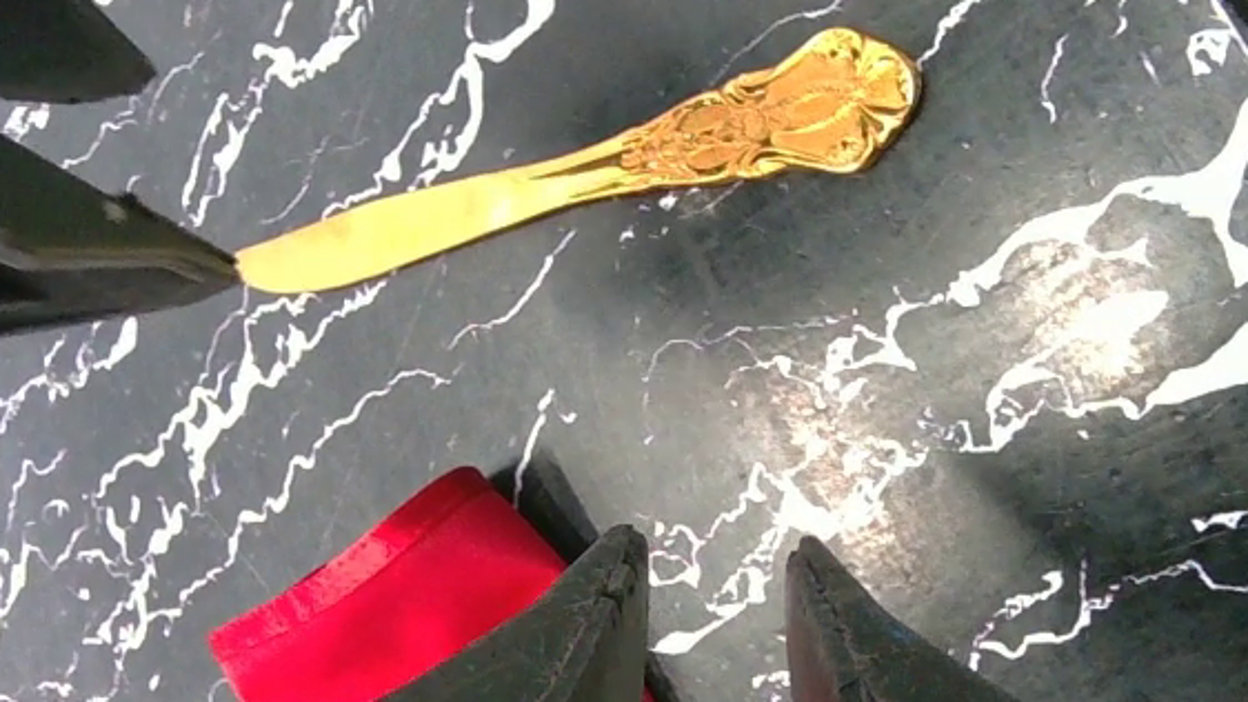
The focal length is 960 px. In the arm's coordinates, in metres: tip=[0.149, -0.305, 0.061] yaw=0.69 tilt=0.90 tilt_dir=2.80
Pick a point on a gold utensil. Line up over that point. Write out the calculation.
Gold utensil: at (813, 114)
Spot straight below the gripper: (854, 494)
Error right in the picture ≈ -0.009 m
Error up in the picture ≈ 0.074 m
Picture right, in the arm's axes = (cos(yaw), sin(yaw)) = (cos(0.69), sin(0.69)) = (0.771, 0.637)
Picture up, in the arm's axes = (-sin(yaw), cos(yaw)) = (-0.637, 0.771)
Move = error right · picture right + error up · picture up = -0.009 · (0.771, 0.637) + 0.074 · (-0.637, 0.771) = (-0.054, 0.051) m
Goal = tip + move = (0.149, -0.305) + (-0.054, 0.051) = (0.095, -0.254) m
Length of the move = √((-0.054)² + 0.051²) = 0.074 m
Already lined up (within 0.02 m)? 0.074 ≥ 0.02, so no
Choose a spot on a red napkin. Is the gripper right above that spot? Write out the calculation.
Red napkin: at (449, 569)
Spot straight below the gripper: (854, 494)
Error right in the picture ≈ -0.091 m
Error up in the picture ≈ -0.024 m
Picture right, in the arm's axes = (cos(yaw), sin(yaw)) = (cos(0.69), sin(0.69)) = (0.771, 0.637)
Picture up, in the arm's axes = (-sin(yaw), cos(yaw)) = (-0.637, 0.771)
Move = error right · picture right + error up · picture up = -0.091 · (0.771, 0.637) + (-0.024) · (-0.637, 0.771) = (-0.055, -0.076) m
Goal = tip + move = (0.149, -0.305) + (-0.055, -0.076) = (0.094, -0.381) m
Length of the move = √((-0.055)² + (-0.076)²) = 0.094 m
Lined up (within 0.02 m)? 0.094 ≥ 0.02, so no
